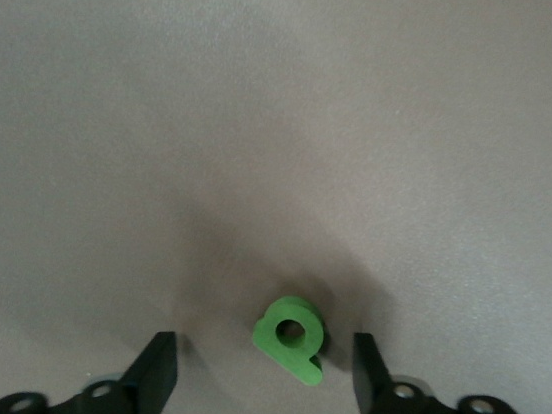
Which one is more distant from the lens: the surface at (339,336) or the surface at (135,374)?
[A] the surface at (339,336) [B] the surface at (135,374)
A
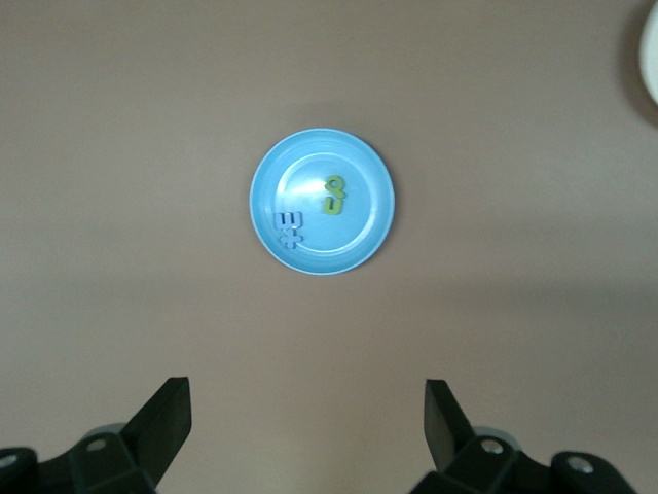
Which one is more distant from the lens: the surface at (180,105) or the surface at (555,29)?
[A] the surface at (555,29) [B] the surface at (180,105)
B
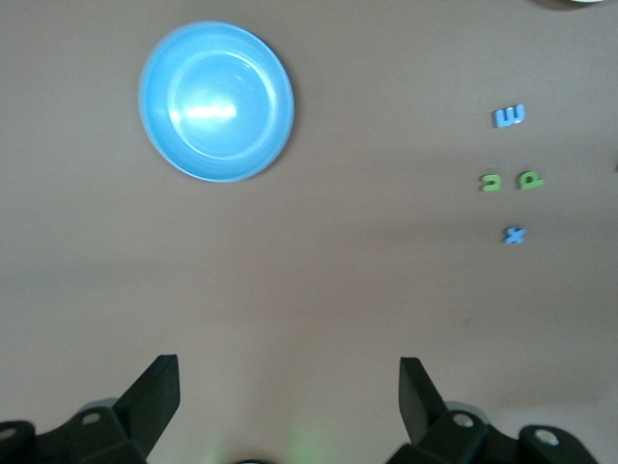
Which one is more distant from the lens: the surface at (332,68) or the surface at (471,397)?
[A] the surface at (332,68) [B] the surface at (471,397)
B
